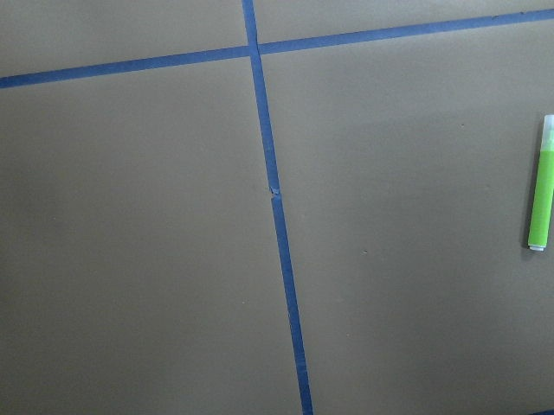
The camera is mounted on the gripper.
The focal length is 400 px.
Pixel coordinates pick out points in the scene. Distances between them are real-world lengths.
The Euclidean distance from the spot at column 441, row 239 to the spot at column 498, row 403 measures 0.18 metres.
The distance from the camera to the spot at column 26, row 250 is 0.37 metres.
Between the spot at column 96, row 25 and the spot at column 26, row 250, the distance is 0.22 metres.
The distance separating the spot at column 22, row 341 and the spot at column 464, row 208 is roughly 0.44 metres.
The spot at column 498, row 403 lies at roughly 0.40 metres from the camera.
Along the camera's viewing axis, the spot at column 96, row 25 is 0.37 metres out.
